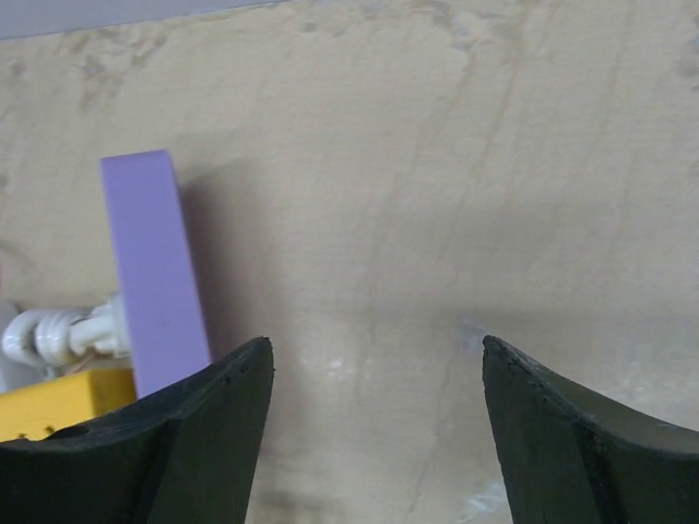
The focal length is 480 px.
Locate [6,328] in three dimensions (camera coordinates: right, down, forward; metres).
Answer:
(-0.203, 0.039, 0.292)

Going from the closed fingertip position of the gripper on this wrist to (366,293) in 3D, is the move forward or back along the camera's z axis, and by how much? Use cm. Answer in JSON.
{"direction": "forward", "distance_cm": 8.6}

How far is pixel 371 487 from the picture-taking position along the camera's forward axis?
221mm

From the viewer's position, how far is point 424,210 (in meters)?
0.229

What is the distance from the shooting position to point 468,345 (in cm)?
21.3

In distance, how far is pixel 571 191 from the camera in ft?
0.674

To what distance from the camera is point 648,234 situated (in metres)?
0.192

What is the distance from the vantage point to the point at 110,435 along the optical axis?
7.3 centimetres

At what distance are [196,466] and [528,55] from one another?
220 millimetres

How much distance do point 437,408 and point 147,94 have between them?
25.1cm

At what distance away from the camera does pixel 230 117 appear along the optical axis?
27.6cm

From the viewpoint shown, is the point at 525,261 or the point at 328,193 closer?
the point at 525,261

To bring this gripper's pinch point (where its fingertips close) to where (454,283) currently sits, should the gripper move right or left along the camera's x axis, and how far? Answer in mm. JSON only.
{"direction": "right", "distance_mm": 41}

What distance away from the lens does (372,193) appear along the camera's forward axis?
9.42 inches

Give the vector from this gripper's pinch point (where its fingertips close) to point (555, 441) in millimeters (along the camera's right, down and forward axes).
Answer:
(29, 4, -65)

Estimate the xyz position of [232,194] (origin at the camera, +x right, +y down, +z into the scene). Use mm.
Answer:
(-65, -37, 269)

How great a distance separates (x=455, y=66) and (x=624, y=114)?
81mm

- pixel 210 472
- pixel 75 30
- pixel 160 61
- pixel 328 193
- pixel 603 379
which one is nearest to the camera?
pixel 210 472

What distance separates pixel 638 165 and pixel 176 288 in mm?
210

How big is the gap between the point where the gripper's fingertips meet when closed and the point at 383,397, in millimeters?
86

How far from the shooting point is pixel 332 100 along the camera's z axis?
0.254 metres

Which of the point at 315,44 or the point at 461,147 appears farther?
the point at 315,44

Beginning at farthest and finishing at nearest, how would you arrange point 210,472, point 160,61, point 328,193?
point 160,61 → point 328,193 → point 210,472

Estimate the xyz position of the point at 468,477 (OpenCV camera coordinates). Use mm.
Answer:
(53, 96, 207)

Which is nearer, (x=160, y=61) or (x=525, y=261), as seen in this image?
(x=525, y=261)

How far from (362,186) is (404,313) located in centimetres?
6.8

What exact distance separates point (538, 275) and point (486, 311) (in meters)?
0.028
